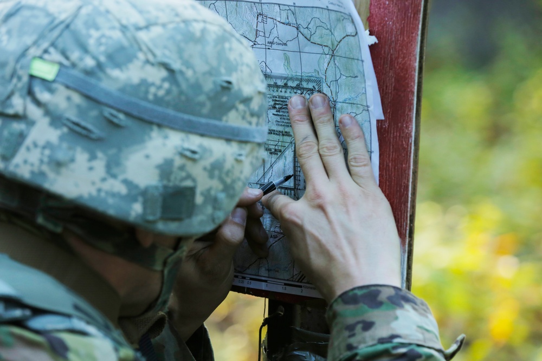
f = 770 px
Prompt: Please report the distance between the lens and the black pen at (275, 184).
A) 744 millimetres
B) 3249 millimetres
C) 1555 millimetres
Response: A

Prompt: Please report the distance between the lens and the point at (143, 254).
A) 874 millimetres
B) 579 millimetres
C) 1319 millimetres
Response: B

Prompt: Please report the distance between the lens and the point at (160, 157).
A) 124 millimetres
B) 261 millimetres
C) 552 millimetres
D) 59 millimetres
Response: C

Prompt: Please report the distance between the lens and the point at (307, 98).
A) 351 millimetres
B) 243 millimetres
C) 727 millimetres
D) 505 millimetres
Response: C

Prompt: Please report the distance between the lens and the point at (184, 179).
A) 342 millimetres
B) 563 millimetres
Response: B

